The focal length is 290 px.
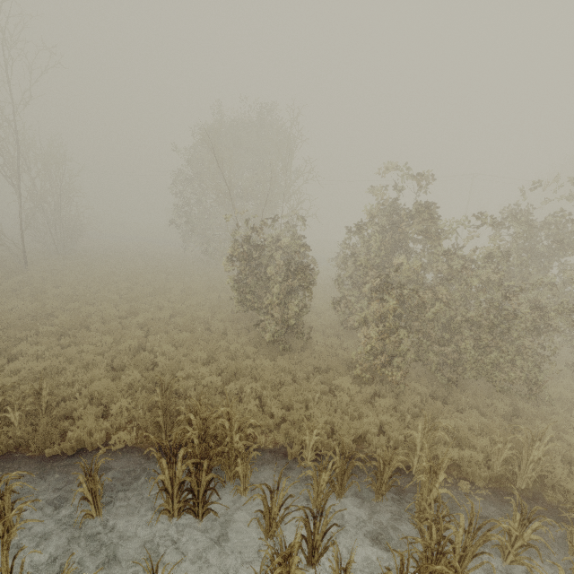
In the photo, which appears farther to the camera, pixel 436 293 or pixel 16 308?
pixel 16 308

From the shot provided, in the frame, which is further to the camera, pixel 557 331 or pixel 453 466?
pixel 557 331

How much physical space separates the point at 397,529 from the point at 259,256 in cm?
893

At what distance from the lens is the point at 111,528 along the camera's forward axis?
5.02 meters

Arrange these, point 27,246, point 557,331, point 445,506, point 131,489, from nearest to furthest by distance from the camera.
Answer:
point 445,506
point 131,489
point 557,331
point 27,246

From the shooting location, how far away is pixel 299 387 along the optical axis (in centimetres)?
877

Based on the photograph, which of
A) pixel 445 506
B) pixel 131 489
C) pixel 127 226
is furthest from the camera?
pixel 127 226

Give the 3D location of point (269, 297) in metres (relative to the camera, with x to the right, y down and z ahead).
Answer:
(-0.64, 0.38, 10.48)

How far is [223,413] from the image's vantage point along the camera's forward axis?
5.95 meters

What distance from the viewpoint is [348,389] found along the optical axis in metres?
8.51

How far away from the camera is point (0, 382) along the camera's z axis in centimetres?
750

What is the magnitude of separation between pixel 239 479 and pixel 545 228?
12848 mm

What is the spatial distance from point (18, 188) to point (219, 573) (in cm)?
2530

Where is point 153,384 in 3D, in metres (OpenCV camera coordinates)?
(-4.00, 2.92, 8.61)

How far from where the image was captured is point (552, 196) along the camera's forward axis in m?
34.6

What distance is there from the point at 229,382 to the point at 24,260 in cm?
2057

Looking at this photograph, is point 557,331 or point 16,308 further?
point 16,308

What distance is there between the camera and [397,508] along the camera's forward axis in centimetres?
568

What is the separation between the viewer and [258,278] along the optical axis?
1129cm

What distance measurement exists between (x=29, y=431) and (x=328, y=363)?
8.18 metres

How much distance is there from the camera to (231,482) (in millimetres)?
5902

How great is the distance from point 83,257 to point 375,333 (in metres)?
26.7

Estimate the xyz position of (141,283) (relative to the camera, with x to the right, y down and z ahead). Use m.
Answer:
(-9.41, -0.20, 18.53)
